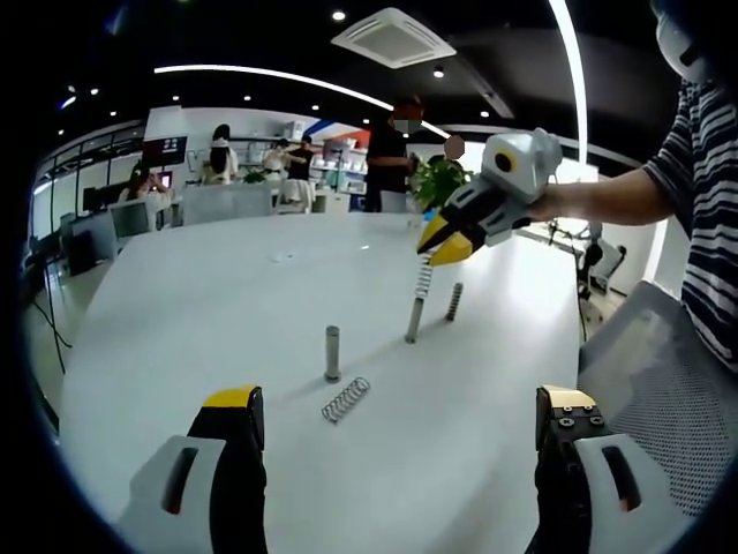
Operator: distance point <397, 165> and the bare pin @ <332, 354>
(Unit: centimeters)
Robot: 148.6 centimeters.
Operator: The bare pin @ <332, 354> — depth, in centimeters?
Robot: 20.5 centimeters.
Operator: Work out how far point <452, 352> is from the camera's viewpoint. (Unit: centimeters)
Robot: 28.7 centimeters.
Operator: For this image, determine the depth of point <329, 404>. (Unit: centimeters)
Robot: 18.9 centimeters.
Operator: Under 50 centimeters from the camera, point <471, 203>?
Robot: Yes.
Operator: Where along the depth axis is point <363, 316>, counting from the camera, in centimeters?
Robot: 33.8 centimeters.
